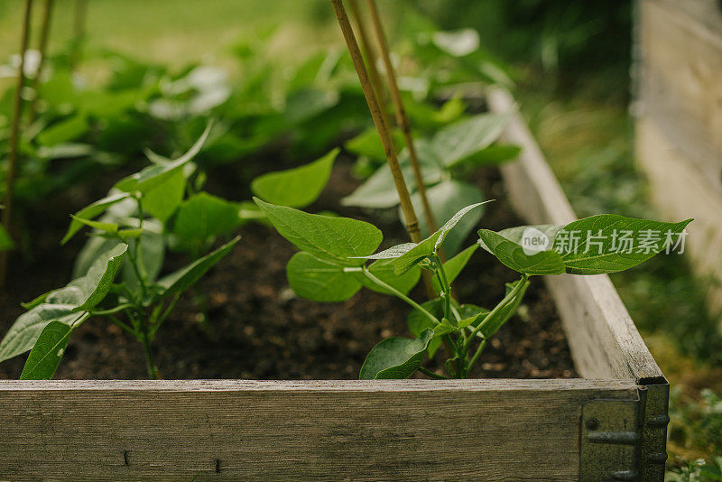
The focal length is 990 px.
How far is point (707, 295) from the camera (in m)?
1.16
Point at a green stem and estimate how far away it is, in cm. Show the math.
Pixel: (400, 295)
Opposite edges: (363, 269), (440, 322)
Apparent size = √((440 - 363)² + (322 - 269)²) = 93 px
True size ≈ 7.4 cm
Distance from the camera = focal length × true size / apparent size = 990 × 7.4 / 93 = 78.8 cm
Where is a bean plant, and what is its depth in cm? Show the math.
Pixel: (446, 314)
Opposite edges: (291, 285), (680, 235)
Apparent size = √((680 - 291)² + (285 - 235)²) = 392 px
True size ≈ 29.7 cm
Distance from the camera = focal length × true size / apparent size = 990 × 29.7 / 392 = 75.0 cm
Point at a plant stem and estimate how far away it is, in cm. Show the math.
Pixel: (497, 310)
Opposite edges: (462, 348), (527, 276)
Apparent size = √((527 - 462)² + (348 - 276)²) = 97 px
True size ≈ 7.3 cm
Distance from the camera = focal length × true size / apparent size = 990 × 7.3 / 97 = 74.5 cm
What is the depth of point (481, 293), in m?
1.06
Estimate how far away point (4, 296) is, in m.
1.09
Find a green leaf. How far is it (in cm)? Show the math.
Pixel: (610, 243)
Opposite edges: (556, 250), (691, 219)
Apparent size = √((691 - 556)² + (250 - 219)²) = 139 px
True size ≈ 9.9 cm
Distance from the camera = focal length × true size / apparent size = 990 × 9.9 / 139 = 70.5 cm
